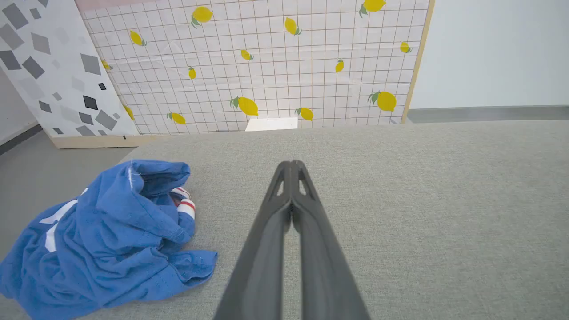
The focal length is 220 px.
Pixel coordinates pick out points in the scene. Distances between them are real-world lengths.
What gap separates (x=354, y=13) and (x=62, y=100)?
53.83 inches

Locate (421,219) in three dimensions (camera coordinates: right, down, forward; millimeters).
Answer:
(159, 79, 247)

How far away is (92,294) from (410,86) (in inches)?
41.24

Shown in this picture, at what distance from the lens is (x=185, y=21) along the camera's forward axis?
77.7cm

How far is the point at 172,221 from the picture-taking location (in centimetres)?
20.5

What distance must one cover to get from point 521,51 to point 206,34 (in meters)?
1.400

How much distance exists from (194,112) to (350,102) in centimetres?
70.4

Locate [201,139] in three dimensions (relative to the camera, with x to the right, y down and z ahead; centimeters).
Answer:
(-17.5, -2.6, 45.9)

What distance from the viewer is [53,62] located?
0.886 m

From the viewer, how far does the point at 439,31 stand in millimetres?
920

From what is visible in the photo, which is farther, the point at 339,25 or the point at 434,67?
the point at 434,67

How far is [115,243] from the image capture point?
196mm

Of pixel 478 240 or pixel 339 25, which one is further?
pixel 339 25

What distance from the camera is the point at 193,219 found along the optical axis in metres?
0.255

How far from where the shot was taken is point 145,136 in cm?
109.7

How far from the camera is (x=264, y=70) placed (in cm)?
86.9

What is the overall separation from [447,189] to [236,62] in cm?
81.1

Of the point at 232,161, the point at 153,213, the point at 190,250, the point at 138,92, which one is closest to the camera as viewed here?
the point at 153,213

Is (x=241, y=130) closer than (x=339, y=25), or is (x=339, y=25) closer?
(x=339, y=25)

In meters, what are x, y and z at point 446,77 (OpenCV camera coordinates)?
(0.794, -0.360, 1.029)

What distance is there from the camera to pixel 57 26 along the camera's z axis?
2.617 ft

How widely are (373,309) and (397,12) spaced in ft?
2.896

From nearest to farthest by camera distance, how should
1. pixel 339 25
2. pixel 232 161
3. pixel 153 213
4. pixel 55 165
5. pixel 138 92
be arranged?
1. pixel 153 213
2. pixel 232 161
3. pixel 339 25
4. pixel 138 92
5. pixel 55 165
